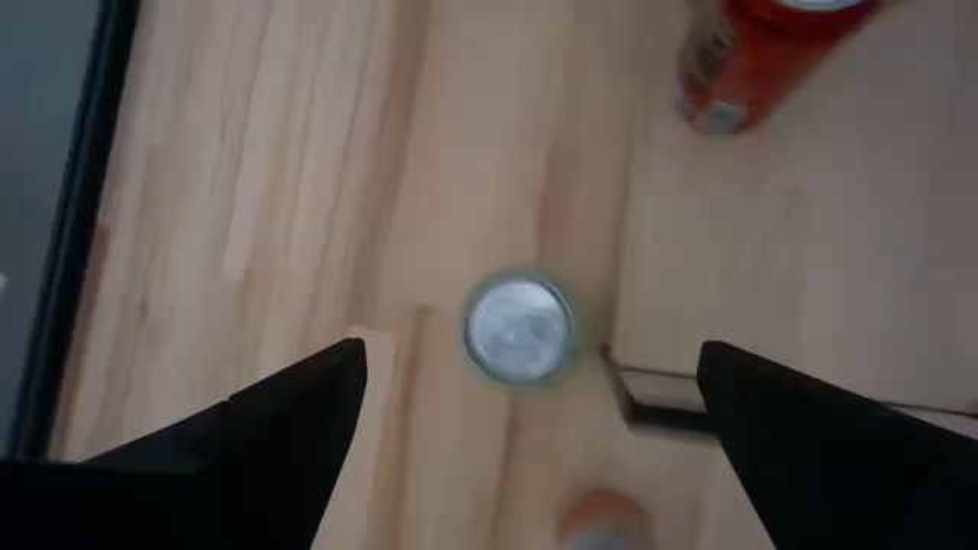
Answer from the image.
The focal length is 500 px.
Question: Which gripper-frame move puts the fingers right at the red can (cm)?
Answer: Shift 9.7 cm to the right, 7.9 cm up and 12.3 cm forward.

